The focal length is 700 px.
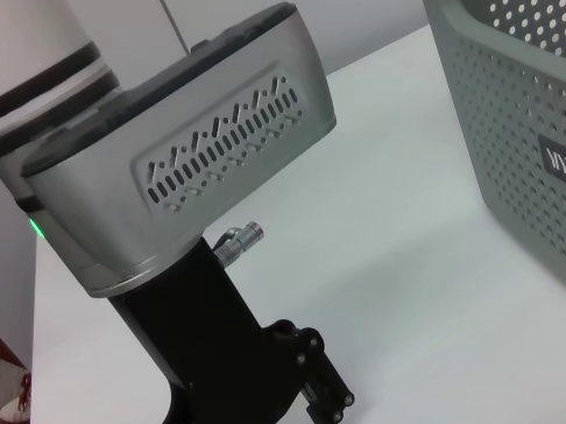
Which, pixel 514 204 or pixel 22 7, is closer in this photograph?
pixel 22 7

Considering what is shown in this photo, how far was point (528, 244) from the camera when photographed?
0.41 meters

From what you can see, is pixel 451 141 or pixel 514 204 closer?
pixel 514 204

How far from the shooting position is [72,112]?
26.0 centimetres

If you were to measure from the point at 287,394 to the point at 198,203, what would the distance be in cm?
10.7

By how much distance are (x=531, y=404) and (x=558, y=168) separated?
0.12m

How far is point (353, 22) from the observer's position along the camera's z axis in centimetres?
80.7

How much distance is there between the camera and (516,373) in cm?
36.2

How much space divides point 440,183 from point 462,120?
10.6cm

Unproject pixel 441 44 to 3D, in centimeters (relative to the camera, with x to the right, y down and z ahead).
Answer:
(9.0, -9.4, 39.8)

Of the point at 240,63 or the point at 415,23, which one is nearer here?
the point at 240,63

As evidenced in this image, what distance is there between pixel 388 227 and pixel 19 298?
1.961ft

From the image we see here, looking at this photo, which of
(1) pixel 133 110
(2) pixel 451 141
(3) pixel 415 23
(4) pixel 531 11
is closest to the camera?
(1) pixel 133 110

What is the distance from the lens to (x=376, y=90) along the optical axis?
0.69 metres

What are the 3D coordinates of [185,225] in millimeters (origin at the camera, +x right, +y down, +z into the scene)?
(-34, 5, 248)

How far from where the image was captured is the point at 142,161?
0.23m

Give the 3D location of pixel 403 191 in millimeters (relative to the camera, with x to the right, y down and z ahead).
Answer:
(92, -16, 536)

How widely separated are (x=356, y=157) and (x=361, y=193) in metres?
0.06

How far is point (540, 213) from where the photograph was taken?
0.37 m

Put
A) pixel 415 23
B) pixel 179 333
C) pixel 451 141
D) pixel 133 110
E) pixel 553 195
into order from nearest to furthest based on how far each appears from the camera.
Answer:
pixel 133 110
pixel 179 333
pixel 553 195
pixel 451 141
pixel 415 23

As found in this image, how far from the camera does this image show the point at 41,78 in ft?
0.83

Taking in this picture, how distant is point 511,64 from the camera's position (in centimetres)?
31.6

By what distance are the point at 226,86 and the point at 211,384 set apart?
122mm
